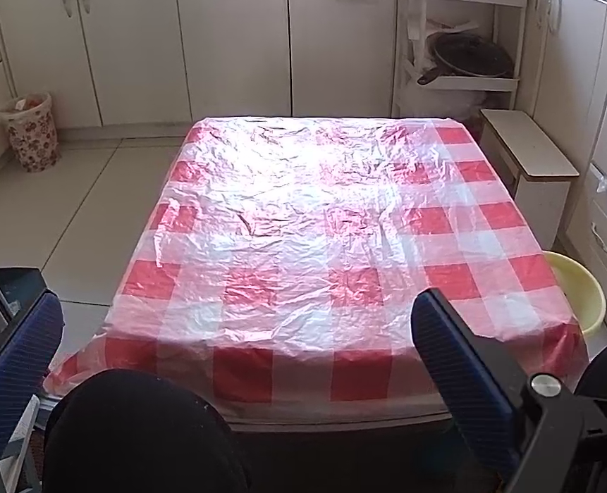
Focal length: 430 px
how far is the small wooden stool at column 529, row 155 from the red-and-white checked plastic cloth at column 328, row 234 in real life 77.1 cm
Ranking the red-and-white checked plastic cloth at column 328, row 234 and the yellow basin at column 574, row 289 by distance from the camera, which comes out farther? The yellow basin
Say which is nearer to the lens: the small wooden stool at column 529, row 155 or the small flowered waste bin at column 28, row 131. The small wooden stool
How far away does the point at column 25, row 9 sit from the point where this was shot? 115.5 cm
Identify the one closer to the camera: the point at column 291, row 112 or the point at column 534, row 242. The point at column 534, row 242
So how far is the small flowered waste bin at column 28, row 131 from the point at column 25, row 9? 46.7 cm
